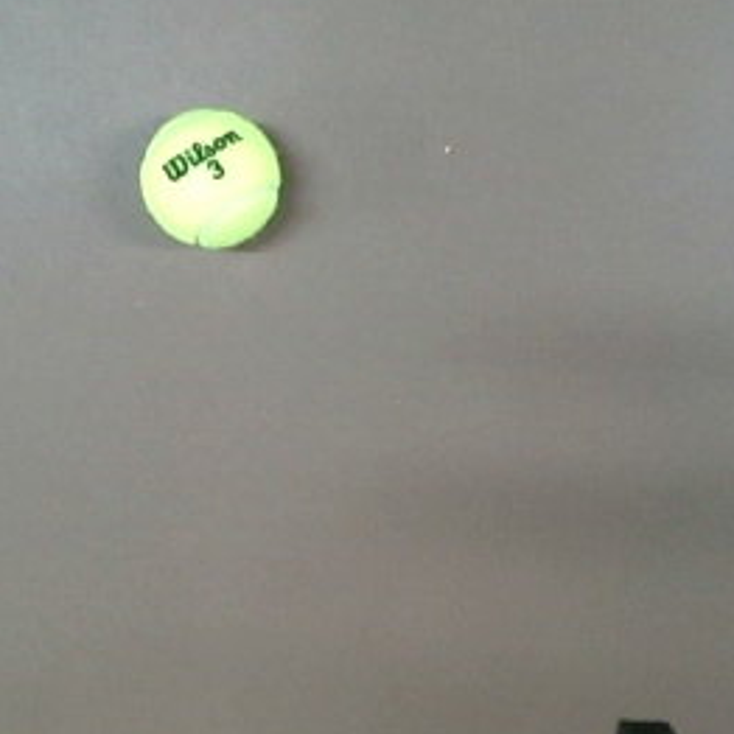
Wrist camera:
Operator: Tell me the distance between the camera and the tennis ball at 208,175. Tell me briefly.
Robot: I'd estimate 51.6 cm.
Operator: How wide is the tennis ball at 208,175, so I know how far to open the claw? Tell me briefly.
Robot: That'd be about 6.8 cm.
